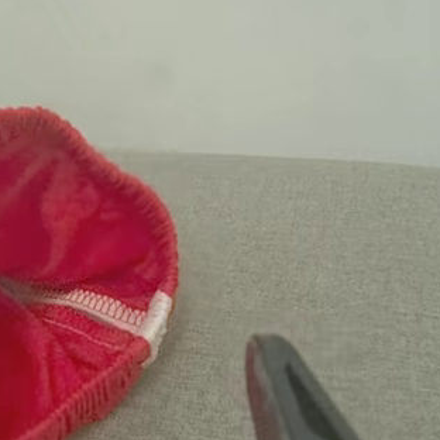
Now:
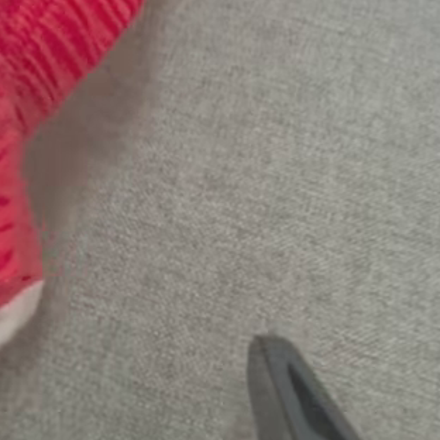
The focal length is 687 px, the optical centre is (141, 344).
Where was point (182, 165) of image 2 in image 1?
out of view
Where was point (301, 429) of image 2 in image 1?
on the gripper
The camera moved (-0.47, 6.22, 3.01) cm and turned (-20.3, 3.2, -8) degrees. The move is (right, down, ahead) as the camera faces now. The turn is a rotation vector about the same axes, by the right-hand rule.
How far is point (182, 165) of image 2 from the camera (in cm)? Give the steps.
Same point in image 1: out of view, so can't triangulate
Estimated depth ≈ 14.4 cm
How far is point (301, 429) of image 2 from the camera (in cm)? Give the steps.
Same point in image 1: it moves with the camera, so can't triangulate
Estimated depth ≈ 9.0 cm
